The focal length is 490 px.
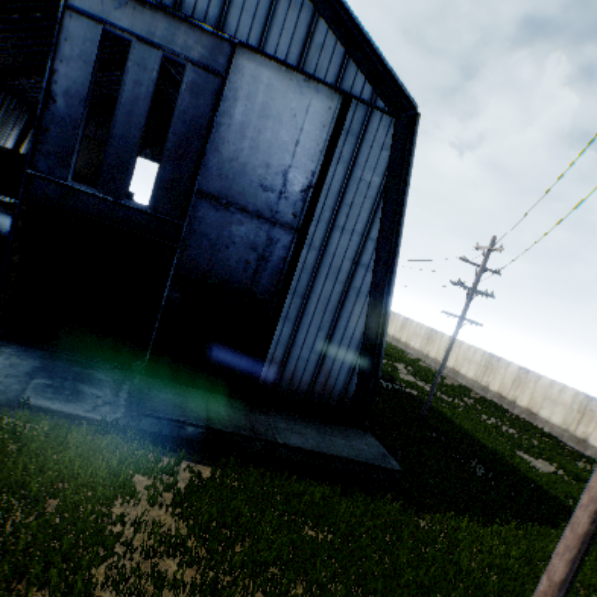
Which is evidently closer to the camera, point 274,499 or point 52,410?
point 274,499

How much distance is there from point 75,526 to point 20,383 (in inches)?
242

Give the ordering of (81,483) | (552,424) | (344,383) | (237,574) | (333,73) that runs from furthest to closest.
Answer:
(552,424), (344,383), (333,73), (81,483), (237,574)

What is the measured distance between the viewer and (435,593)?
9436 mm

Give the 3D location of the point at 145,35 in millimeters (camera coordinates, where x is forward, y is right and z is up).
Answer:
(14762, -4314, 7256)

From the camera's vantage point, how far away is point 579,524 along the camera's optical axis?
13.5 feet

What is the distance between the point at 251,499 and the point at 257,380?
19.2 feet

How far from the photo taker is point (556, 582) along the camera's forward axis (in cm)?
414

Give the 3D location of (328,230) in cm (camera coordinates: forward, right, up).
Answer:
(1687, 103, 220)

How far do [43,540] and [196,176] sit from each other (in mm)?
11076

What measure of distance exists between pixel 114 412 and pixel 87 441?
2026 millimetres

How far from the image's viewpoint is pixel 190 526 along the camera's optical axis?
9.29m

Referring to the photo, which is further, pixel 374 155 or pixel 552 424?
pixel 552 424

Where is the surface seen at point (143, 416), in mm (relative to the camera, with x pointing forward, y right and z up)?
(12926, -4211, -3275)

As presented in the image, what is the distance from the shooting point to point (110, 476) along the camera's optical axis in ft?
32.5

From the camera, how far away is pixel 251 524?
988cm

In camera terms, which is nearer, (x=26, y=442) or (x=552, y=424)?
(x=26, y=442)

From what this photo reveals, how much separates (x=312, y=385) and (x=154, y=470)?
304 inches

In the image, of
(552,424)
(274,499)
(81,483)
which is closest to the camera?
(81,483)

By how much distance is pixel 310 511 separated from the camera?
11490 mm

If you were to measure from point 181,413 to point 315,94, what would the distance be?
10662mm

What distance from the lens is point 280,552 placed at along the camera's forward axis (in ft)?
31.2

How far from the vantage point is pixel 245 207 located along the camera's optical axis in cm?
1615
